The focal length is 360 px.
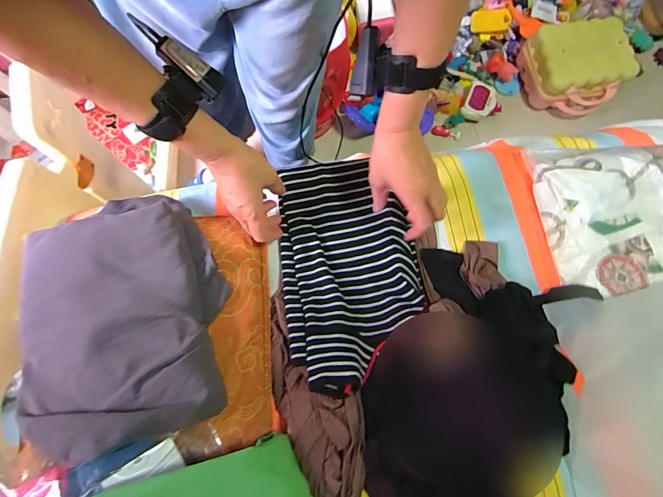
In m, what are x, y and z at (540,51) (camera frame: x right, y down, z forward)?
(0.677, -0.639, 1.162)

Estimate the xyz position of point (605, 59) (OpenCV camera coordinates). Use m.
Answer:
(0.878, -0.606, 1.148)

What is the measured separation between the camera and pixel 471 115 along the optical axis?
1.190m

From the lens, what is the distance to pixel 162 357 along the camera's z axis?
0.414 m

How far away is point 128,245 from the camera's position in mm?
448

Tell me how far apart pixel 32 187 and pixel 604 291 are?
2.827 feet

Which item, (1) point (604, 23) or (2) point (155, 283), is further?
(1) point (604, 23)

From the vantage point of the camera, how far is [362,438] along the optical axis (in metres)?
0.437

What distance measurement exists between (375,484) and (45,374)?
0.411 meters

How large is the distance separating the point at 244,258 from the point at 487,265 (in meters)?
0.355

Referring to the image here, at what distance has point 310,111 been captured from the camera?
0.691 m

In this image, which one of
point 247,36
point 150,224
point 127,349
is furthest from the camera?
point 247,36

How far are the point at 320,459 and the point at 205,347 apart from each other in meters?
0.192

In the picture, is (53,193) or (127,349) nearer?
(127,349)

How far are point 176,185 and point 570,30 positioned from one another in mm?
1391

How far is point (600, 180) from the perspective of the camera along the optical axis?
0.551 m

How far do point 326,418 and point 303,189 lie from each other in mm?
313

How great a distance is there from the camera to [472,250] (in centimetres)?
54.7

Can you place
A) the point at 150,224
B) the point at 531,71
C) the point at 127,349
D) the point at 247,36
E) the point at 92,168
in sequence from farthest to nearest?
1. the point at 531,71
2. the point at 92,168
3. the point at 247,36
4. the point at 150,224
5. the point at 127,349

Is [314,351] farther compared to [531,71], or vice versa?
[531,71]

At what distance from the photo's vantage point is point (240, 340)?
462 millimetres

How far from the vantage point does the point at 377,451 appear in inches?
17.50

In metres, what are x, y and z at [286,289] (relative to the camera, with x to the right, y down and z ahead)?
(-0.062, 0.057, 0.498)
